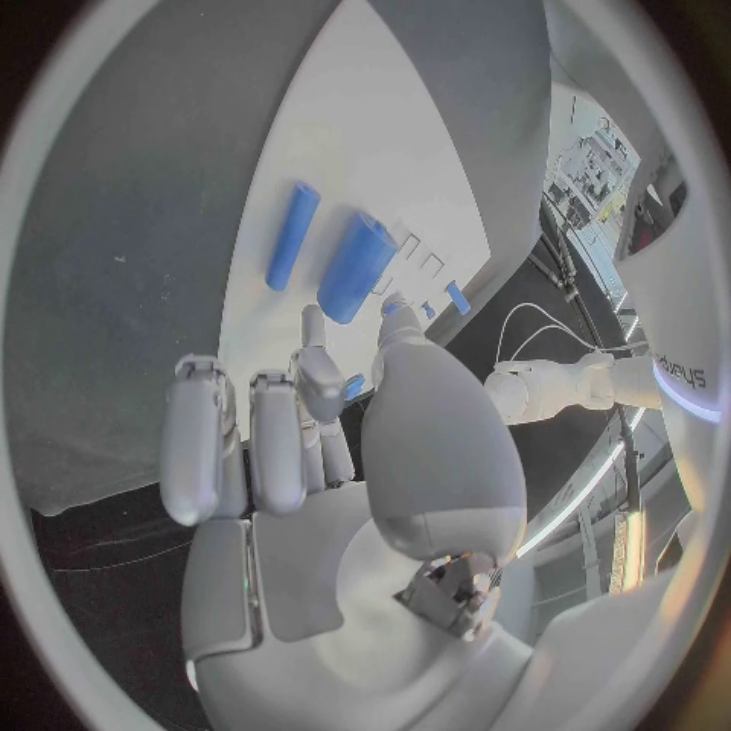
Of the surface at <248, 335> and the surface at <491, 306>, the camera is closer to the surface at <248, 335>.
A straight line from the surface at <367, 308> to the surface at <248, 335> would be 123 mm long.
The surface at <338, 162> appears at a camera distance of 88 mm.
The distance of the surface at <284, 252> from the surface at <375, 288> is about 98 mm.
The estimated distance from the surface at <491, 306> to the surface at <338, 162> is 763 mm.
